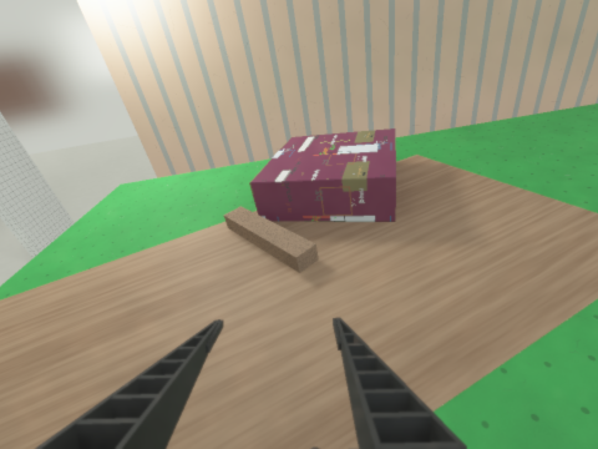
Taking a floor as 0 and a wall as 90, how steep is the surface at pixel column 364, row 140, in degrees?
About 0°.

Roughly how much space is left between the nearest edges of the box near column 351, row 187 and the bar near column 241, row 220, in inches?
About 0.3 in.

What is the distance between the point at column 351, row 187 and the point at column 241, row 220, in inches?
About 5.9 in.

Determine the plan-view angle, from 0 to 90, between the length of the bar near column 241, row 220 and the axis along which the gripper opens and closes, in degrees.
About 48°.

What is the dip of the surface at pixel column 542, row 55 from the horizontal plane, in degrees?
About 90°.

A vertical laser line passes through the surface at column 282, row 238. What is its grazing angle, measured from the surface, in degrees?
About 90°.

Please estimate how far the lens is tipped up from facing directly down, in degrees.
About 59°.

